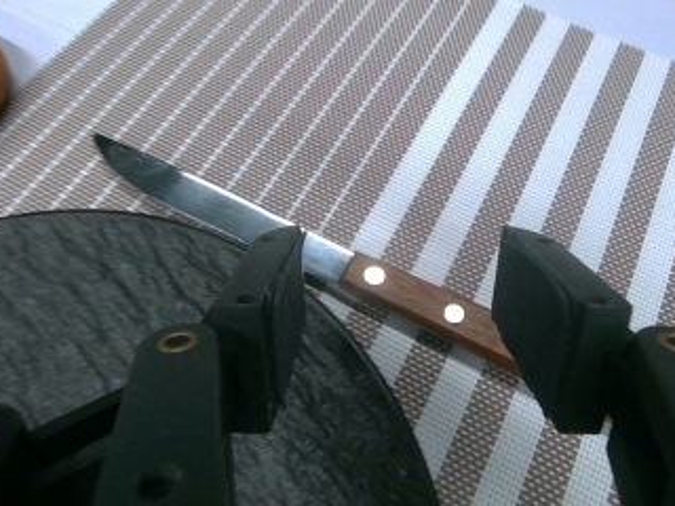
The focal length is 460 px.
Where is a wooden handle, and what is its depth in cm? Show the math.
Pixel: (456, 319)
Edge pixels: (428, 330), (448, 291)
Span in pixels = sqrt((448 - 428)^2 + (330 - 291)^2) = 44 px
Actual span: about 1.4 cm
Distance = focal length * actual span / span in pixels = 460 * 1.4 / 44 = 14.6 cm
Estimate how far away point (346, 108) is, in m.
0.181
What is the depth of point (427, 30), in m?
0.198
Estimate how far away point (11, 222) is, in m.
0.135
